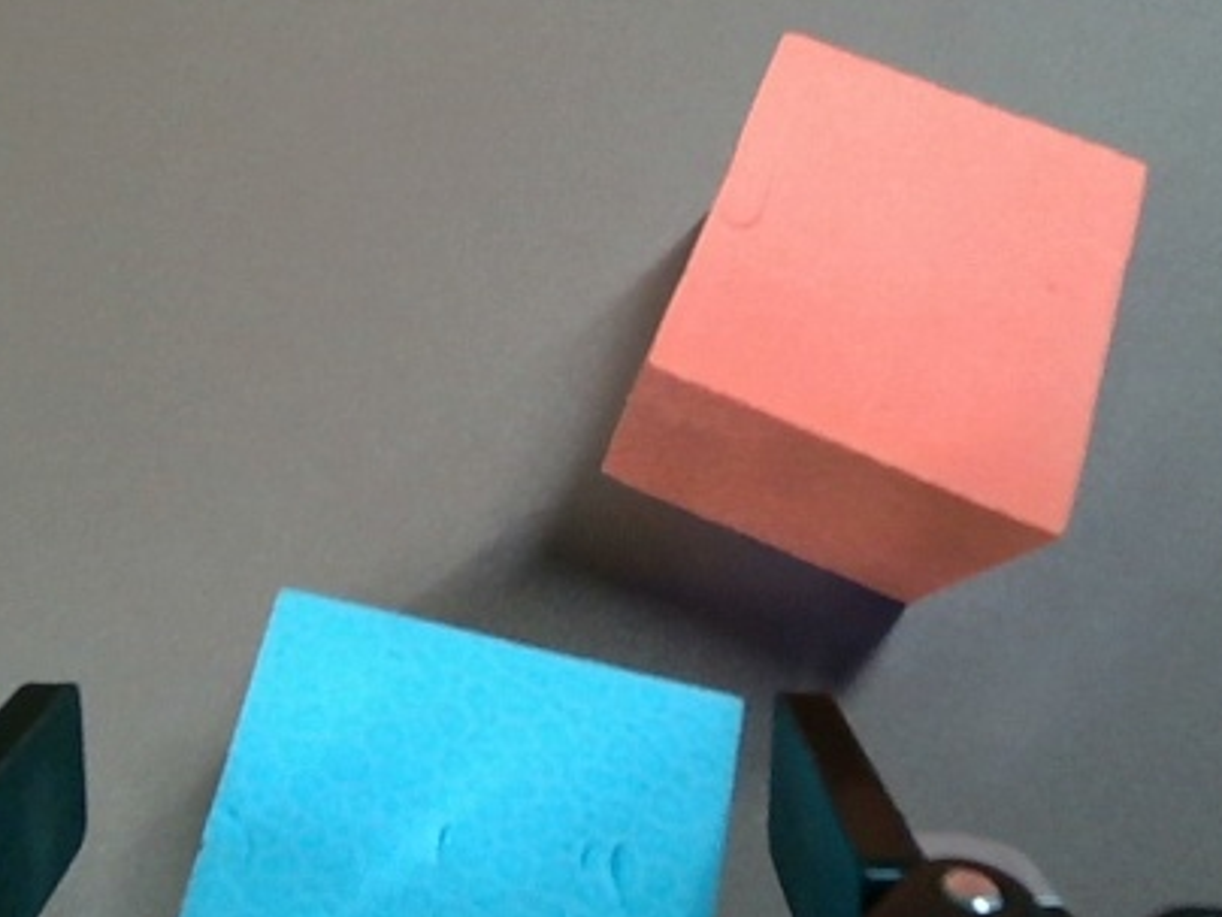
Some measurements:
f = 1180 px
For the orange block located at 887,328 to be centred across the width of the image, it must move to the left.
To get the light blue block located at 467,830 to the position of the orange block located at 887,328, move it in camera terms 58 millimeters right, 58 millimeters up and 28 millimeters forward.
